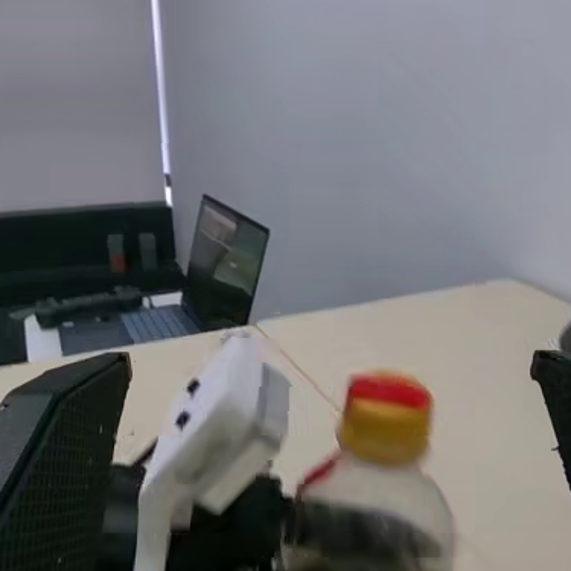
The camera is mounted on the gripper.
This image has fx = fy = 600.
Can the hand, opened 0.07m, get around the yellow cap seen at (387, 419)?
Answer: Yep
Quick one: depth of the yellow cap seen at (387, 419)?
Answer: Roughly 19.8cm from the viewpoint.
